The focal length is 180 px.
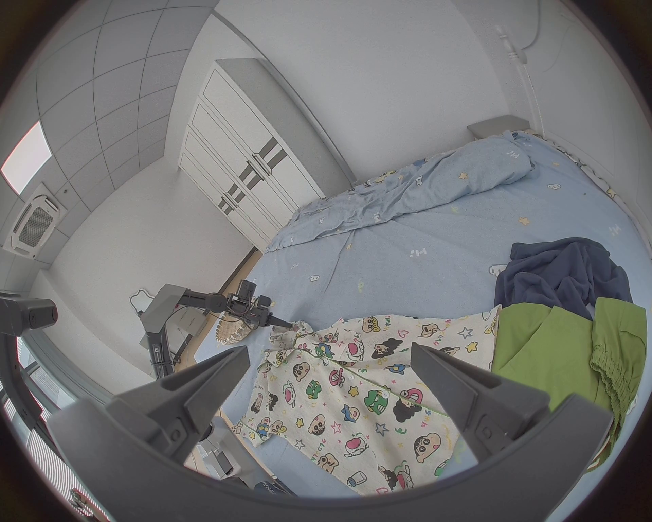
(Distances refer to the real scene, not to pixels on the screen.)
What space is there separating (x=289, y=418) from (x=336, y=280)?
445 millimetres

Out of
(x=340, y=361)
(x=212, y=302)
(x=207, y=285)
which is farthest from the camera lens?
(x=207, y=285)

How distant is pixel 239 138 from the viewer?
3.991 feet

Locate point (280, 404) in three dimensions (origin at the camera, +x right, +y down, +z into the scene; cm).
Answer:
(-11.7, 37.1, 37.2)

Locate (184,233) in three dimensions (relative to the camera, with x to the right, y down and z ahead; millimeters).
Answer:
(-2551, -500, 2626)

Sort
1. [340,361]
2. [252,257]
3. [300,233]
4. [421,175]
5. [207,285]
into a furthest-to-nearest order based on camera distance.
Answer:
[252,257], [207,285], [300,233], [421,175], [340,361]

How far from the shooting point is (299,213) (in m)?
1.309

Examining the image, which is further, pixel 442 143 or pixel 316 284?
pixel 442 143

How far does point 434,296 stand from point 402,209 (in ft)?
1.312

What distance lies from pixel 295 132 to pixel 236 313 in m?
1.449

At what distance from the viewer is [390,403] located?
0.842ft

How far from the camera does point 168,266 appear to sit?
2402 millimetres

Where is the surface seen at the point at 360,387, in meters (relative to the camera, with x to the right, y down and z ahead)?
(0.071, 0.260, 0.312)

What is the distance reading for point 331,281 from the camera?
64.0 cm

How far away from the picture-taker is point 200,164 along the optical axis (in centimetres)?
159.6

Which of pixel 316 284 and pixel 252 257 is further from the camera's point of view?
pixel 252 257

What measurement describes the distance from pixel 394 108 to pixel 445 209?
116.5 centimetres

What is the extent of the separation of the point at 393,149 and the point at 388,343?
1596mm

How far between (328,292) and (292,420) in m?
0.399

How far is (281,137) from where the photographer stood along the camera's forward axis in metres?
1.136

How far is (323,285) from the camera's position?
0.651 meters

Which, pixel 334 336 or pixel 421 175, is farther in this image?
pixel 421 175

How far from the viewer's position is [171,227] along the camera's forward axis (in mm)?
2458
